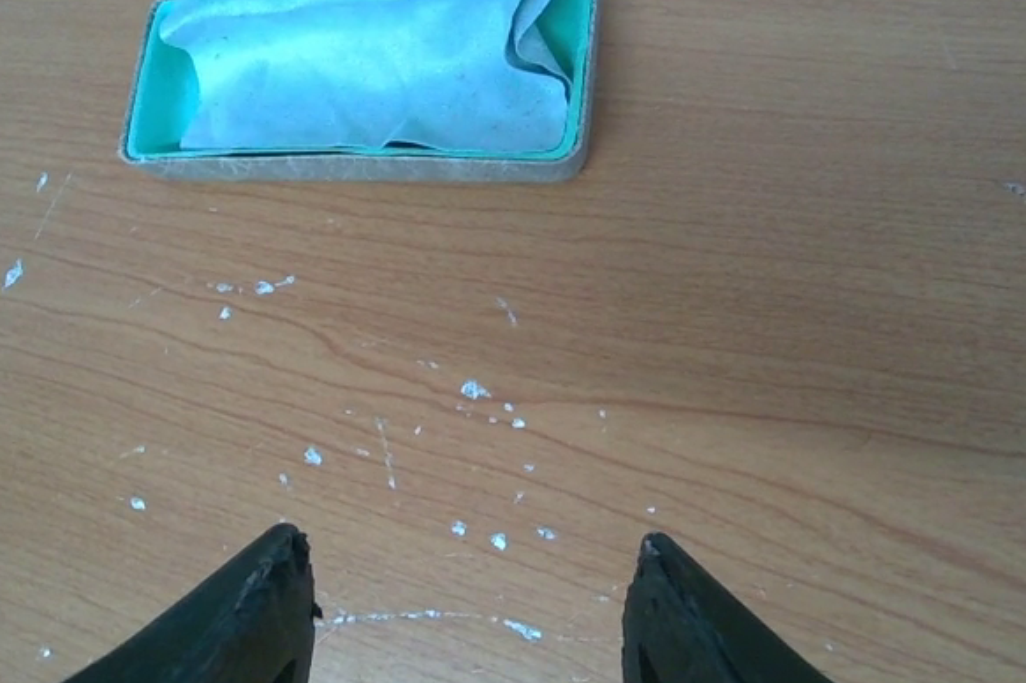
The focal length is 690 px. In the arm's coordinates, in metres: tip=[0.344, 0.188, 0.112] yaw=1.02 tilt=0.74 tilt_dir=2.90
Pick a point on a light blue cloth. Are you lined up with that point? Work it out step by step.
Light blue cloth: pixel (414, 44)
Spot straight below the gripper: (575, 515)
Gap right in the image ≈ -0.041 m
Gap up in the image ≈ 0.144 m
Image right, in the arm's axes = (cos(yaw), sin(yaw)) = (cos(1.02), sin(1.02)) = (0.523, 0.852)
Image up, in the arm's axes = (-sin(yaw), cos(yaw)) = (-0.852, 0.523)
Move = gap right × image right + gap up × image up = -0.041 × (0.523, 0.852) + 0.144 × (-0.852, 0.523) = (-0.144, 0.040) m
Target = tip + move = (0.344, 0.188) + (-0.144, 0.040) = (0.200, 0.228) m
Length of the move = √((-0.144)² + 0.040²) = 0.149 m
Lined up (within 0.02 m)? 0.149 ≥ 0.02, so no
